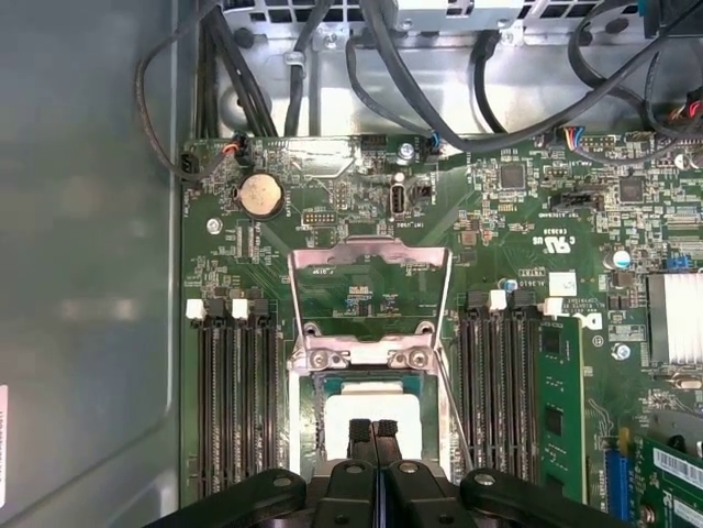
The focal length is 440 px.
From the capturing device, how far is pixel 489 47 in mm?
222

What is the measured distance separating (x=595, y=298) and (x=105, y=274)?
0.212 metres

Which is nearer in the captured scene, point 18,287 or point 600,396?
point 18,287

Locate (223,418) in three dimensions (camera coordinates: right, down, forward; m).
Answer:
(-0.059, 0.070, 0.204)

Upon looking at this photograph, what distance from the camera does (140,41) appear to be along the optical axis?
7.05 inches

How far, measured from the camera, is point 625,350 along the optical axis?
0.204m

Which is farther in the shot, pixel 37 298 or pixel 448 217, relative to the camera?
pixel 448 217

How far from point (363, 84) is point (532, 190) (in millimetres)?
103

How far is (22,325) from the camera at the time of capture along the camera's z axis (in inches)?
4.49

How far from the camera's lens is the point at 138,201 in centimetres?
17.8

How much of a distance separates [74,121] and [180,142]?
0.079 metres

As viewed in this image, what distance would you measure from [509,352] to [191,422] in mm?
153

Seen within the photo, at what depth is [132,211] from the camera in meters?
0.173

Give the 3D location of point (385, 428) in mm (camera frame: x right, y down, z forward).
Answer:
(12, 55, 150)

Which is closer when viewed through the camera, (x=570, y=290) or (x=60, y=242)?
(x=60, y=242)

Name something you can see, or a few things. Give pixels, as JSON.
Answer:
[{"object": "cpu cover", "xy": [367, 257]}]

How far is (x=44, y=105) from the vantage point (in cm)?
12.2

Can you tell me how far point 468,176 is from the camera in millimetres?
213
